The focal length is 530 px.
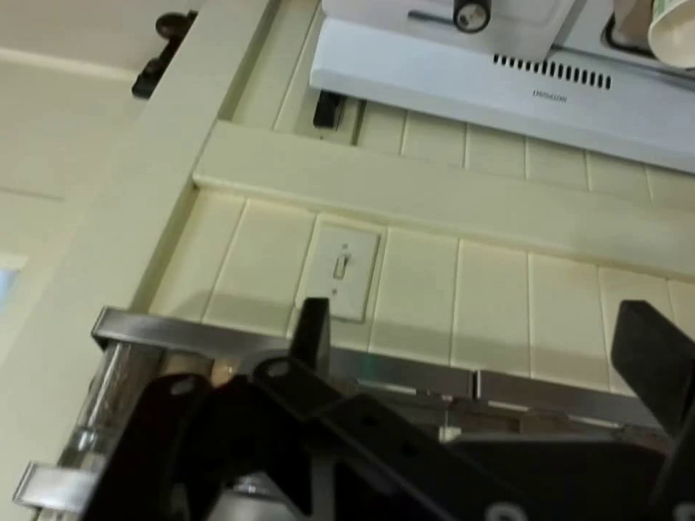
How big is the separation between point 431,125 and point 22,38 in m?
0.741

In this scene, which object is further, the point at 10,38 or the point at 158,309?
the point at 10,38

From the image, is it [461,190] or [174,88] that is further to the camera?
[174,88]

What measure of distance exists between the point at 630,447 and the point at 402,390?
1.340ft

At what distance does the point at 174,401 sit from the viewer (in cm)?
10.4

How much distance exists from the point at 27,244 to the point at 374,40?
0.529m

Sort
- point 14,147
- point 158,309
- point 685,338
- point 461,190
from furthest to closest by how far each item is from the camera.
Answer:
point 14,147
point 461,190
point 158,309
point 685,338

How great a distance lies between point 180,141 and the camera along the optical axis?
0.666 metres

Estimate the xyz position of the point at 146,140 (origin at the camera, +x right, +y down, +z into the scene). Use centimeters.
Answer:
(-24.5, -14.7, 66.3)

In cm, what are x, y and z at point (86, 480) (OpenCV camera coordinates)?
(-18.0, 15.2, 37.5)

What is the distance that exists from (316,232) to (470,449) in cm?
54.1

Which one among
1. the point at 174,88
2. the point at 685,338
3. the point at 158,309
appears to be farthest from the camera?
the point at 174,88

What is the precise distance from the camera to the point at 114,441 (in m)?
0.433

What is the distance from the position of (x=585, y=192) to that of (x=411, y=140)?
9.48 inches

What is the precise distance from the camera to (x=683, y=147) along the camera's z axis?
2.313 ft

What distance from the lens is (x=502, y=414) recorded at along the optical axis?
46.6 cm

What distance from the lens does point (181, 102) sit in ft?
2.316

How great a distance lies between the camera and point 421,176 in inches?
26.43

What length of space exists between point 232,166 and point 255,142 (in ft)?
0.159

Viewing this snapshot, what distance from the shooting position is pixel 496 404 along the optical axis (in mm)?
443

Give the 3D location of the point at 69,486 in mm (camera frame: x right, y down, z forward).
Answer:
(-190, 155, 373)

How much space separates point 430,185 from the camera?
0.665 metres

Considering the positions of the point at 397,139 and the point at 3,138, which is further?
the point at 3,138
